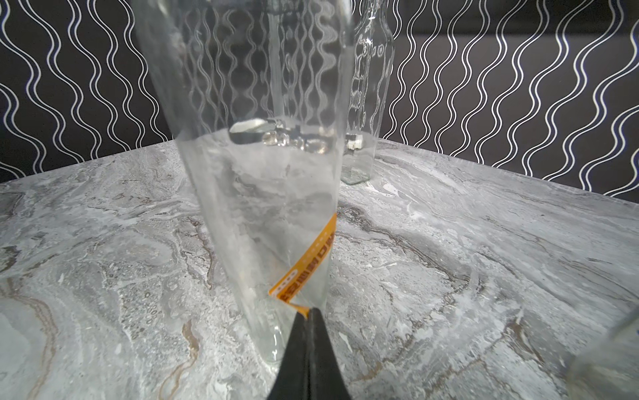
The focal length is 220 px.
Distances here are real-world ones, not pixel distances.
Tell me how far it is between point <430, 86> and point <283, 365>. Roughly is fine. Tell me briefly.
=> Approximately 596 mm.
Can you tell how far point <53, 356> is from the camera? Roughly is fine. Tell me briefly.
=> Roughly 156 mm from the viewpoint.
I want to know how far point <283, 365> is from the camera. Roughly is fine. Answer in a sentence.
=> It's 66 mm away.
What's the camera depth reading for point <437, 49>? Roughly is fine. Tell me briefly.
=> Looks like 480 mm.
